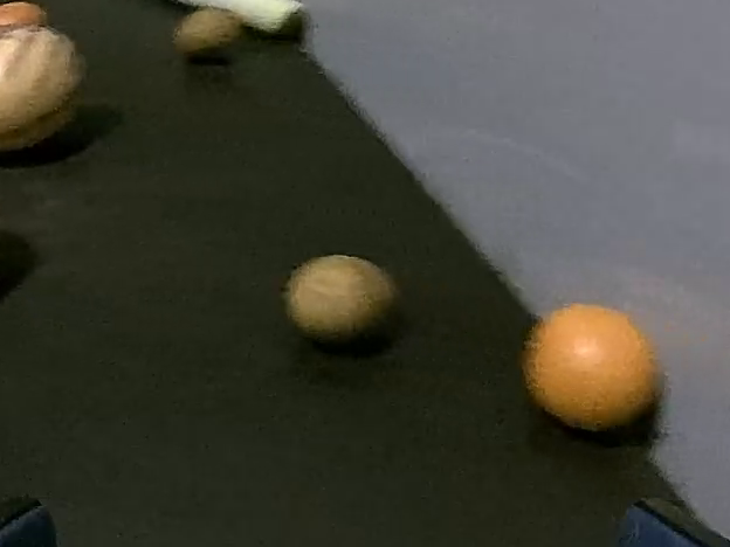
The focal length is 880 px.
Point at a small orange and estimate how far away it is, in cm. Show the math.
Pixel: (592, 368)
Endpoints: (522, 368), (660, 368)
Size in the image = 660 - 522 = 138 px
True size ≈ 3.6 cm
Depth = focal length · true size / size in the image = 880 · 3.6 / 138 = 23.0 cm
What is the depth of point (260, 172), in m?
0.328
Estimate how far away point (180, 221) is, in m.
0.302
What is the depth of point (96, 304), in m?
0.265
